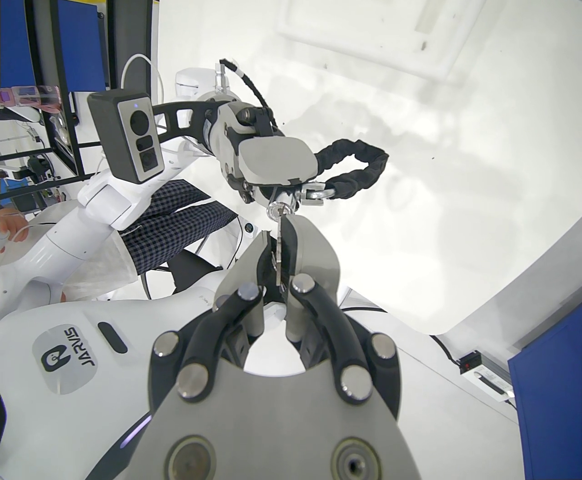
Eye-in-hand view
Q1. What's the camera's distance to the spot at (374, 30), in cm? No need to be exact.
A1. 32

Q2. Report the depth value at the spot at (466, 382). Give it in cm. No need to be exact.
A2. 113

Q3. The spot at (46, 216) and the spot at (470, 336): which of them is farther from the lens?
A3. spot at (470, 336)

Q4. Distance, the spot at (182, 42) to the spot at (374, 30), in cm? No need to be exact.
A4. 50

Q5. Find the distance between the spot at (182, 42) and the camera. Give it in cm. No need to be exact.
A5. 54

